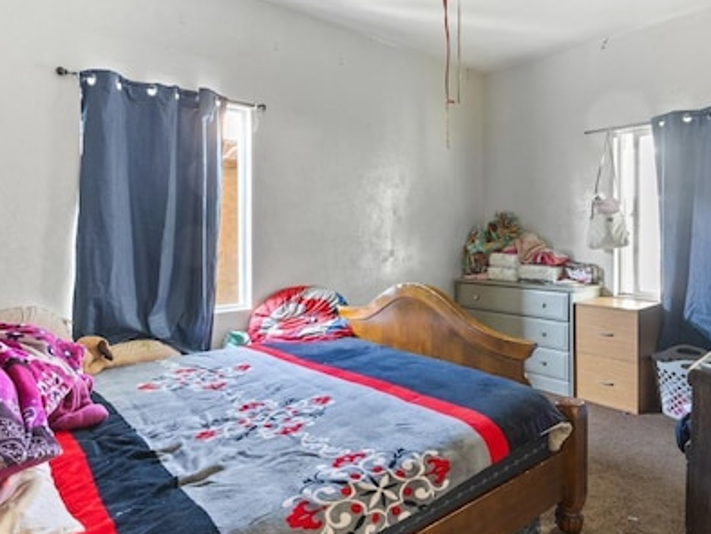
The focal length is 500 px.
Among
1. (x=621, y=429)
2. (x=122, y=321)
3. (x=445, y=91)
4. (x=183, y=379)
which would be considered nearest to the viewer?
(x=183, y=379)

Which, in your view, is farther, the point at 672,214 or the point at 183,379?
the point at 672,214

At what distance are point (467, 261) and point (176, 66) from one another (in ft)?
9.10

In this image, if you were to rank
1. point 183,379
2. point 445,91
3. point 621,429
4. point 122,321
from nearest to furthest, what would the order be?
point 183,379 < point 122,321 < point 621,429 < point 445,91

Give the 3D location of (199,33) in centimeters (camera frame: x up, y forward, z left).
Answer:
(132, 276, 88)

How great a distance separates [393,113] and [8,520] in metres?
3.39

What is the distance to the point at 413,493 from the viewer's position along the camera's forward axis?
53.9 inches

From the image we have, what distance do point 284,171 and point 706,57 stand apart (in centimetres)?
277

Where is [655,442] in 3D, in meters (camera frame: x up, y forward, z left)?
(-0.95, 2.82, -1.63)

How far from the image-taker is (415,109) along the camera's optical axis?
3.94 m

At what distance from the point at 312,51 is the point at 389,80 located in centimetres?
73

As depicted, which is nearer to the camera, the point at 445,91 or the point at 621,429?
the point at 621,429

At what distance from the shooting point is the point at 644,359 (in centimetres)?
326

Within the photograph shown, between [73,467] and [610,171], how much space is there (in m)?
3.69

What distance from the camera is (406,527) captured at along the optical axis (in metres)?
1.38

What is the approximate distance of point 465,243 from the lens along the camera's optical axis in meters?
4.40

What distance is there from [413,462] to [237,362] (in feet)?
3.76

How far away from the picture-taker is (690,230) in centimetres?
326

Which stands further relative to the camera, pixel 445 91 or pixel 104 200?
pixel 445 91

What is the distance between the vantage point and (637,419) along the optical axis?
3.16 metres

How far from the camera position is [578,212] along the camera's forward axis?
3.87m

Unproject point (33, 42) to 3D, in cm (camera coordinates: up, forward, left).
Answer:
(103, 224, 148)

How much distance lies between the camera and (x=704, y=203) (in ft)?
10.3
